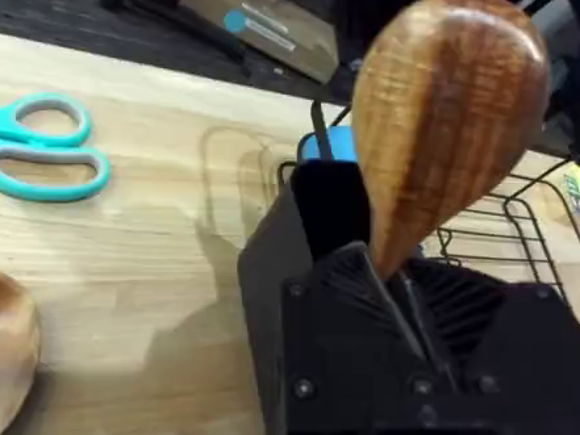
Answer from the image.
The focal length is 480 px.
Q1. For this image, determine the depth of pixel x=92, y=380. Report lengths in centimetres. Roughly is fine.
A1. 27

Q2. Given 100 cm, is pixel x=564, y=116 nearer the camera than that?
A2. no

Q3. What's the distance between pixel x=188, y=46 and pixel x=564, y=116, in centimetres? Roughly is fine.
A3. 151

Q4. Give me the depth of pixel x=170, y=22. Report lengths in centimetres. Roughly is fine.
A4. 168

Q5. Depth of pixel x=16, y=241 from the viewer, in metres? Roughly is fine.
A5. 0.27

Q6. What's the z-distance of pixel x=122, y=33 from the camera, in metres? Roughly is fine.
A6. 1.56

